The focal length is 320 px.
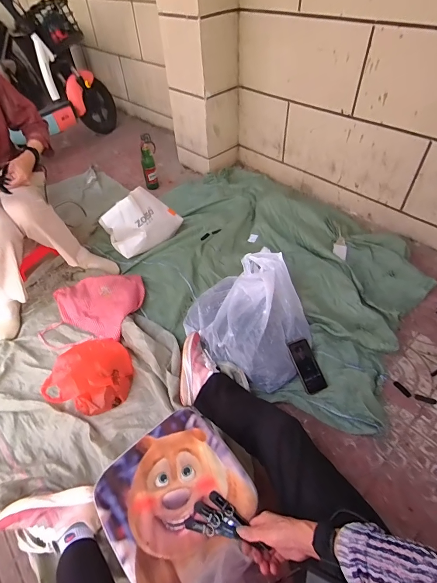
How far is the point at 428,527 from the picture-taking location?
78.6cm

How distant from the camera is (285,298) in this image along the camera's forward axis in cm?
107.3

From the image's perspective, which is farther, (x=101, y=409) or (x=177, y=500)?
(x=101, y=409)

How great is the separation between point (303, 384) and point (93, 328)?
784 millimetres

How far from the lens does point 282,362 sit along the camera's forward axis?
39.55 inches

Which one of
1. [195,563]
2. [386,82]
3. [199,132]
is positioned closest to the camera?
[195,563]

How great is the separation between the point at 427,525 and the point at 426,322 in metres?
0.667

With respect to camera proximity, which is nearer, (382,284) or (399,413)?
(399,413)

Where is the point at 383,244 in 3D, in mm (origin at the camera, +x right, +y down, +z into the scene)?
(702, -202, 1361)

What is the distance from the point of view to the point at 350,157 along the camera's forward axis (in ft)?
4.840

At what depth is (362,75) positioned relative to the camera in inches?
48.97

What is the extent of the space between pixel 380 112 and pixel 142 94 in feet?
6.142

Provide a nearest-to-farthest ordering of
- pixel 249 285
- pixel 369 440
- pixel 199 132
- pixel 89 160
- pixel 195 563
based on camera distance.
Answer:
pixel 195 563 < pixel 369 440 < pixel 249 285 < pixel 199 132 < pixel 89 160

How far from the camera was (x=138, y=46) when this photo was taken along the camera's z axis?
217.9 cm

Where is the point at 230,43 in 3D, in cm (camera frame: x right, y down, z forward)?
(5.8, -119.4, 153.4)

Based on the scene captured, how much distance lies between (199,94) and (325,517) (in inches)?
69.52

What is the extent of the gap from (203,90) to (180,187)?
0.501m

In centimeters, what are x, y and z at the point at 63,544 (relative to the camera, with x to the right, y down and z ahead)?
(-35.6, 58.2, 73.2)

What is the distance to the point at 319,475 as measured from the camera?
1.986 feet

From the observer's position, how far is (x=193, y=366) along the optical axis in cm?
100.4

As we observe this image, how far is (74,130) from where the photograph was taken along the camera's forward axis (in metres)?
2.431

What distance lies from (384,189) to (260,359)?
1.040 metres

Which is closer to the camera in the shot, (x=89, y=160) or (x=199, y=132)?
(x=199, y=132)
